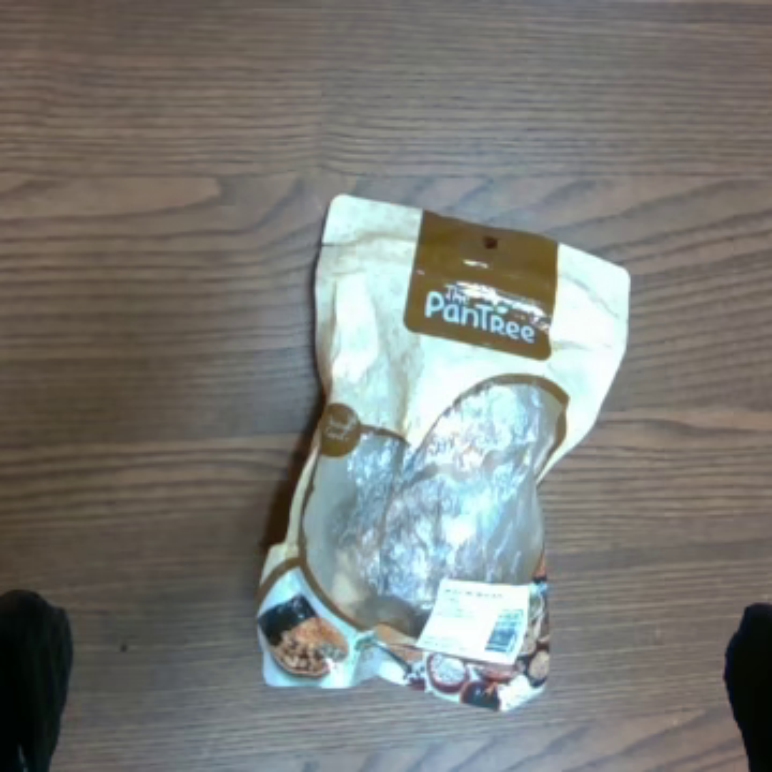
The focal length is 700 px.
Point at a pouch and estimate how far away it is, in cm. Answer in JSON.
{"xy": [442, 464], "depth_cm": 30.8}
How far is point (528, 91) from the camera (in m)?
0.349
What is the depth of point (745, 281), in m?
0.370
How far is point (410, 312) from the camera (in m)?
0.313
